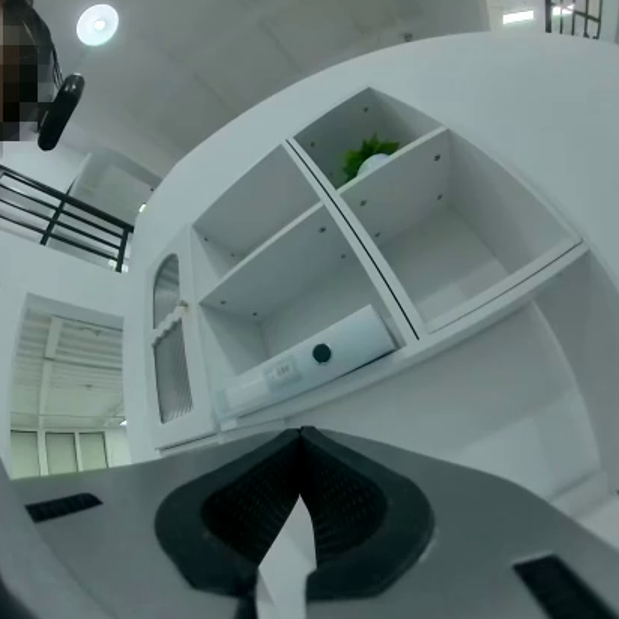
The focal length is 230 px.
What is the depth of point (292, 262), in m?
0.538
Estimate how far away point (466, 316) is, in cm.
25.6
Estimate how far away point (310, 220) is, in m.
0.444
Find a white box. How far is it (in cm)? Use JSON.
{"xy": [307, 359], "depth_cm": 31.0}
